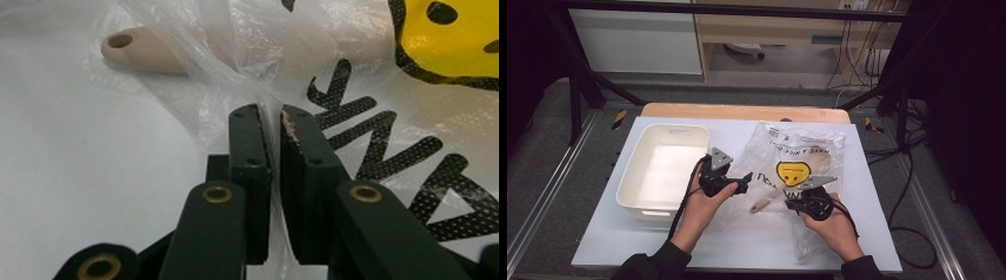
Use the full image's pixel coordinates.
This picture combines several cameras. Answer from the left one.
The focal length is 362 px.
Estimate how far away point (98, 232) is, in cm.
13.6
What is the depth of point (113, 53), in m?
0.16
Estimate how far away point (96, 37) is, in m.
0.18
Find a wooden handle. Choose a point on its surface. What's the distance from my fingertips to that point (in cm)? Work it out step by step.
Where the fingertips would meet: pixel (261, 122), depth ≈ 11.2 cm
Wooden handle: pixel (138, 52), depth ≈ 16.3 cm
Forward = object depth - fingertip depth = 16.3 - 11.2 = 5.1 cm
Right of the fingertips ≈ -5.2 cm
Down from the fingertips ≈ -2.9 cm
Straight-line distance = √(forward² + right² + down²) = √(5.1² + (-5.2)² + (-2.9)²) = 7.8 cm
